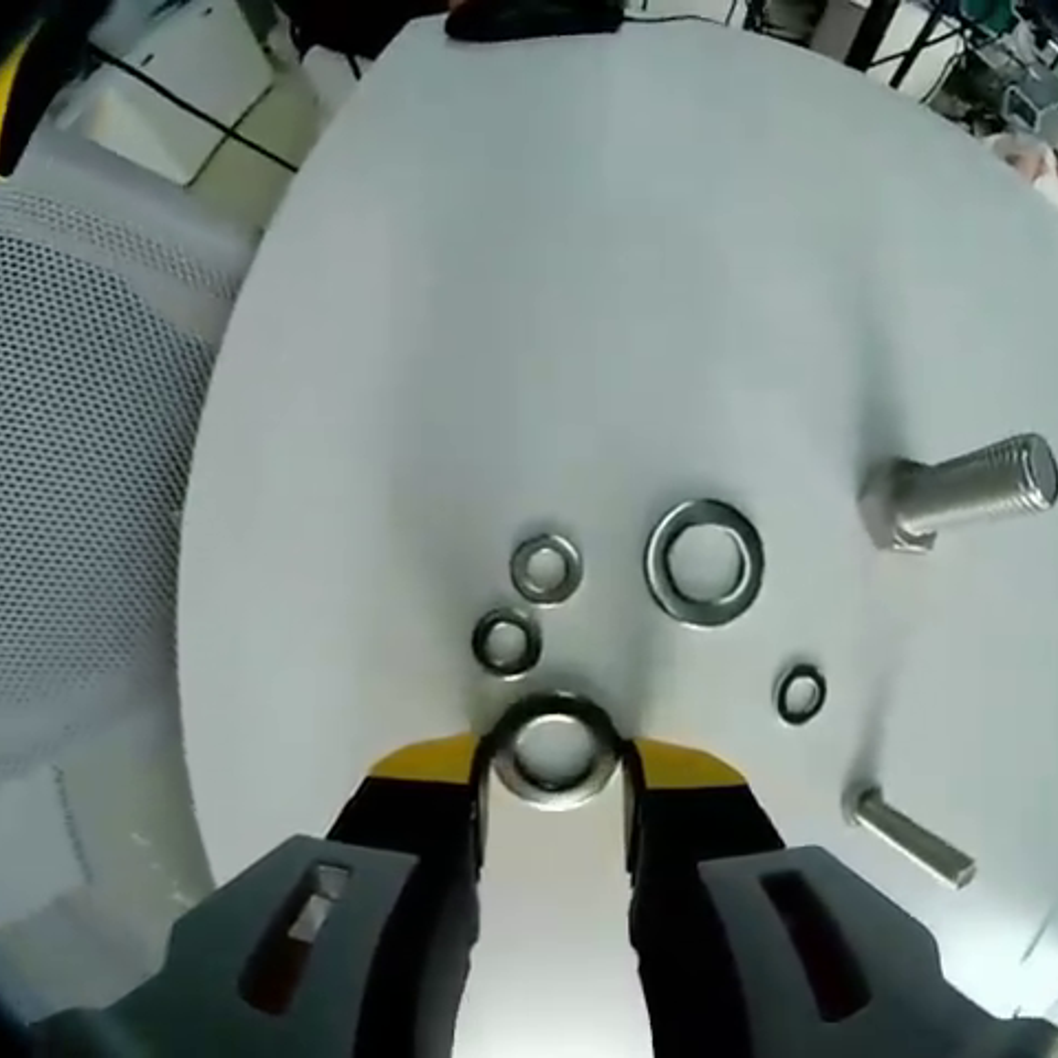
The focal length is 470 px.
**Question:** If this photo were flipped left to right, would the large bolt at (911, 501) appear to the right or left of the small washer at (545, 545)?
**Answer:** left

**Question:** After rotating the frame by 180°, which direction from the large bolt at (911, 501), left or right, would you look to find the small washer at (545, 545)?
**Answer:** right

